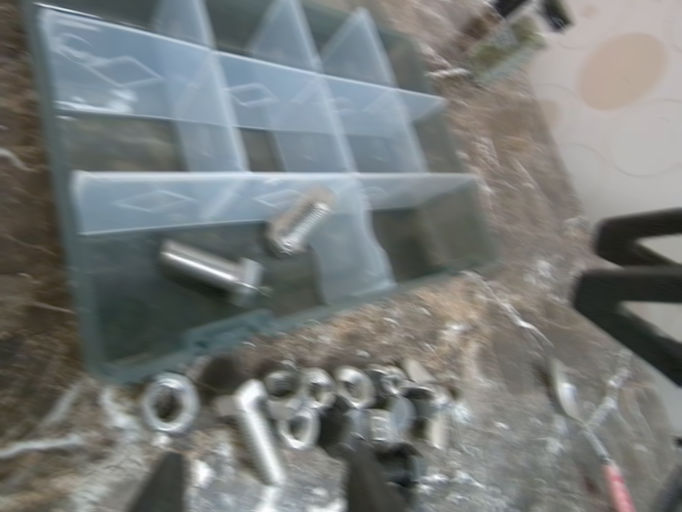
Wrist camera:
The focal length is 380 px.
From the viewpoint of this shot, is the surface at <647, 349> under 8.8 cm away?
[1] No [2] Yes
1
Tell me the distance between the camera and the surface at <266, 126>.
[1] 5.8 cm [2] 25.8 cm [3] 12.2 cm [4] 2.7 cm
2
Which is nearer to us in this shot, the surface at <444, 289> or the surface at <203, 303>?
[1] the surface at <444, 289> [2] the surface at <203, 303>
2
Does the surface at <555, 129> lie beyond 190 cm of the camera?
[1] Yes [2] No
2
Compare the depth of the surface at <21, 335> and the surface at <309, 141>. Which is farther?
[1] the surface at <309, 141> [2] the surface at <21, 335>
1
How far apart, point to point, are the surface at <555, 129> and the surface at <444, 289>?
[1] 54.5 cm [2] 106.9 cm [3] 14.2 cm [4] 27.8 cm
1
